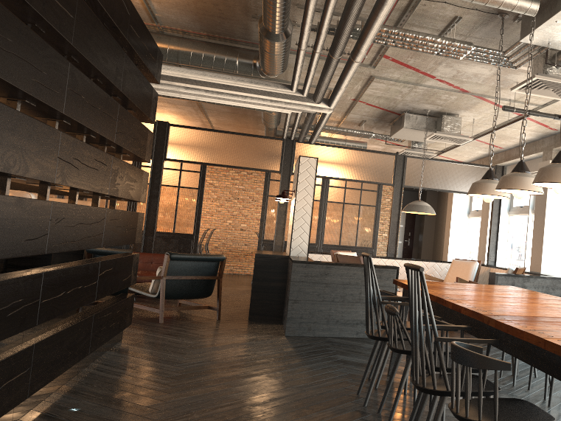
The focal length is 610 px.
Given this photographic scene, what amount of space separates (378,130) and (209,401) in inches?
307

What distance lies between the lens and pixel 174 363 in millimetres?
5575

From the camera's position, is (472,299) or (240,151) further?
(240,151)

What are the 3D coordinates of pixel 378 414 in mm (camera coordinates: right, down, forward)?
(610, 1327, 4013)

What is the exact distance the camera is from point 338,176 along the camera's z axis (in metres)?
11.3

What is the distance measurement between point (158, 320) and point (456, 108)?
466 centimetres

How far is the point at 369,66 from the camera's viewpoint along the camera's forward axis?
7115mm

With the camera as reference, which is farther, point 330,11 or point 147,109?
point 147,109

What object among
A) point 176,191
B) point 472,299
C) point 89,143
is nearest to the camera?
point 472,299

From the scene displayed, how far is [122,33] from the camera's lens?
509 centimetres

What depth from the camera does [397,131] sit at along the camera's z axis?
9.81m

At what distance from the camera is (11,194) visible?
4.65 meters

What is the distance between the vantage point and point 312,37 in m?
6.46

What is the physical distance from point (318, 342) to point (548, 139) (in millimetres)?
5573

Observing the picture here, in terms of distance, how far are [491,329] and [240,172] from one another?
13.3 m

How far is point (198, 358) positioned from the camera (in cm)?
577

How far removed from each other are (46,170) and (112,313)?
2226 mm

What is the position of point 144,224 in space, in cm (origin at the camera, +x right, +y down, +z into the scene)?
(-223, 25, 1230)

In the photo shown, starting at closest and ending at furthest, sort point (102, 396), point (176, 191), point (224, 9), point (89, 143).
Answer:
point (102, 396), point (89, 143), point (224, 9), point (176, 191)

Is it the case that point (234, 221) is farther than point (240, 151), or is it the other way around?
point (234, 221)

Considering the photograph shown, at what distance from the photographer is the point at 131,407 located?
4.26m

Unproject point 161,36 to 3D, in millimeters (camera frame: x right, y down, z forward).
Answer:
(-1106, -1739, 6934)

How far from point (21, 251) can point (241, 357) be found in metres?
2.62
